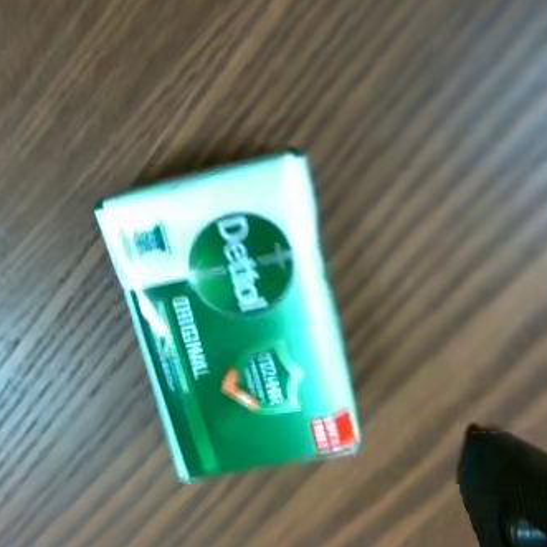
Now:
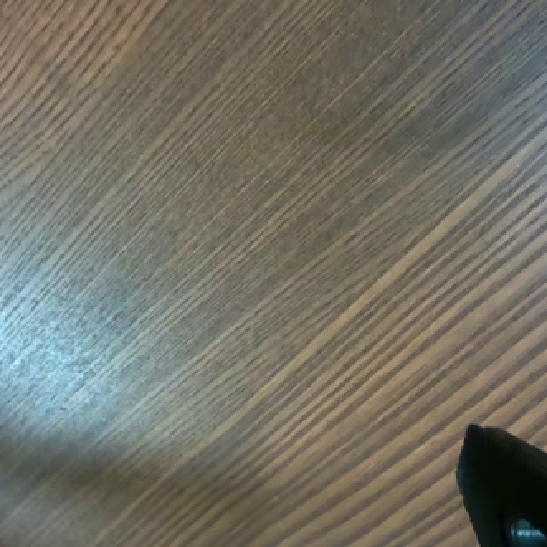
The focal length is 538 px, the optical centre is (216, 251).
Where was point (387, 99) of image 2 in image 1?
[8, 121]
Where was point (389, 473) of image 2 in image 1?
[99, 517]
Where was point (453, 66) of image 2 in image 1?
[68, 80]
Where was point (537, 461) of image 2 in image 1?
on the gripper
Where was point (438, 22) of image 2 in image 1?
[43, 32]
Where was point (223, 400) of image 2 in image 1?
out of view
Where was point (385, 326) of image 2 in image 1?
[60, 363]
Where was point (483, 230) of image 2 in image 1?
hidden
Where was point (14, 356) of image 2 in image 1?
out of view
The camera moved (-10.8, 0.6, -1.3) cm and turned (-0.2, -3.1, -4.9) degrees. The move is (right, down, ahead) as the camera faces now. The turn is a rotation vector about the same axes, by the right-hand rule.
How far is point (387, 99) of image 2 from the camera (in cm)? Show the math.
Match in image 1: (8, 121)
Lens distortion: small
Corrected for the turn = (8, 121) rotated by (0.2, 3.1, 4.9) degrees = (52, 106)
Parallax in x = 52 - 387 = -335 px
Pixels from centre = 52 - 216 = -164 px
Depth = (focal length * move right - pixels from centre * move ahead) / parallax = (538 * (-10.8) - (-164) * (-1.3)) / (-335) = (-5810.4 - 213.2) / (-335) = -6023.6 / (-335) = 18.0 cm
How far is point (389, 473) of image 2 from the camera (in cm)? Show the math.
Match in image 1: (99, 517)
Lens distortion: small
Corrected for the turn = (99, 517) rotated by (0.2, 3.1, 4.9) degrees = (107, 502)
Parallax in x = 107 - 389 = -282 px
Pixels from centre = 107 - 216 = -109 px
Depth = (focal length * move right - pixels from centre * move ahead) / parallax = (538 * (-10.8) - (-109) * (-1.3)) / (-282) = (-5810.4 - 141.7) / (-282) = -5952.1 / (-282) = 21.1 cm
